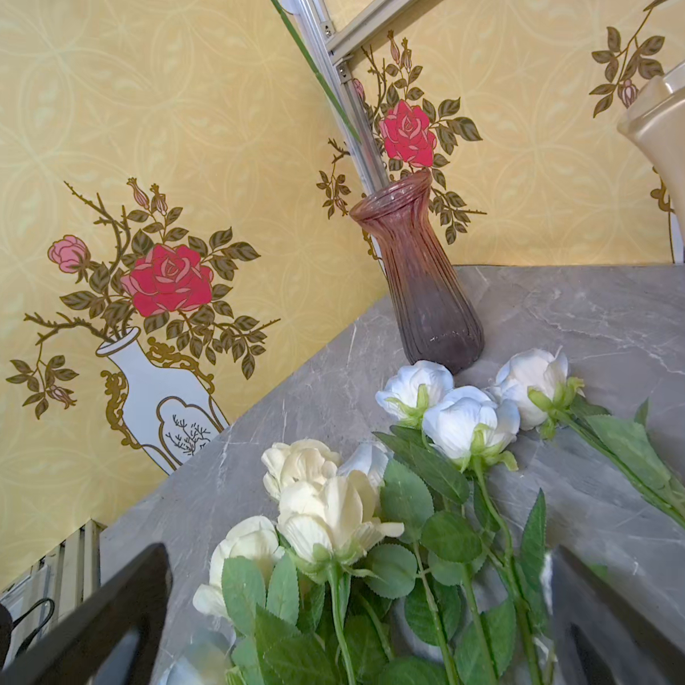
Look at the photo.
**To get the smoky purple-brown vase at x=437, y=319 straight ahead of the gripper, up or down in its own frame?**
down

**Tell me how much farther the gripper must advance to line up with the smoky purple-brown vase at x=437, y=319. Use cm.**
35.5

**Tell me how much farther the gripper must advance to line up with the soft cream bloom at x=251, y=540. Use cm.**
15.9

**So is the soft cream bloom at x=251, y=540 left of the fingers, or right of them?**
left

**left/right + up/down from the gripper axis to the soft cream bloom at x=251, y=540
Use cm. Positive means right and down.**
-8.5, +19.7

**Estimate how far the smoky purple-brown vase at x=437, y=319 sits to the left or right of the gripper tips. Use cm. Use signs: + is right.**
+10.1

